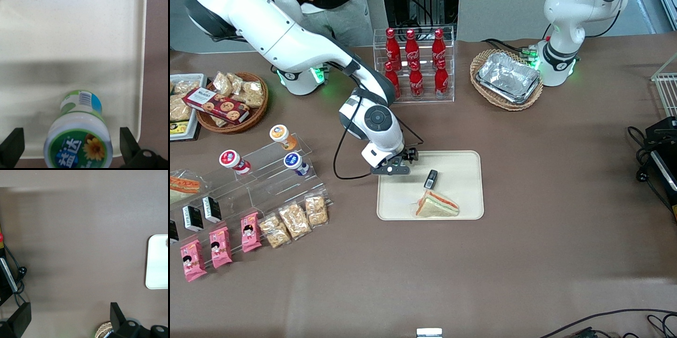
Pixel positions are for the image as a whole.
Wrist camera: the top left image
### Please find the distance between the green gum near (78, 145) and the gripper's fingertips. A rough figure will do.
0.03 meters

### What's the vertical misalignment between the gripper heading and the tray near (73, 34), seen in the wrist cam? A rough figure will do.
Up 0.09 meters

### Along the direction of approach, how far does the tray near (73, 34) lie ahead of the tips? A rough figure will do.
0.04 meters

